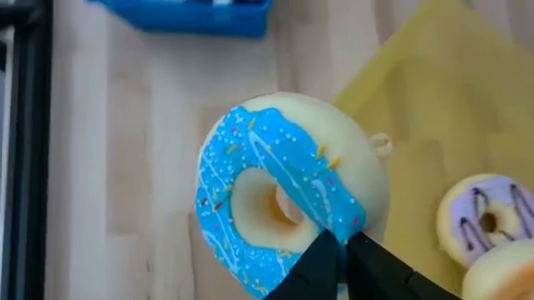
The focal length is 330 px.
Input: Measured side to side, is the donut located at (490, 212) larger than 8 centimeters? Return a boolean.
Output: False
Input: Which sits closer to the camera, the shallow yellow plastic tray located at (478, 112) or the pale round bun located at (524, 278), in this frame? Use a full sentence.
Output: Between the shallow yellow plastic tray located at (478, 112) and the pale round bun located at (524, 278), the one that comes first in depth is the pale round bun.
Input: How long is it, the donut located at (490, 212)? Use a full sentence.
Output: The overall length of the donut located at (490, 212) works out to 8.0 centimeters.
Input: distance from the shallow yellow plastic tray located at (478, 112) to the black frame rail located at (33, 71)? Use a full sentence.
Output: The shallow yellow plastic tray located at (478, 112) and the black frame rail located at (33, 71) are 40.7 centimeters apart.
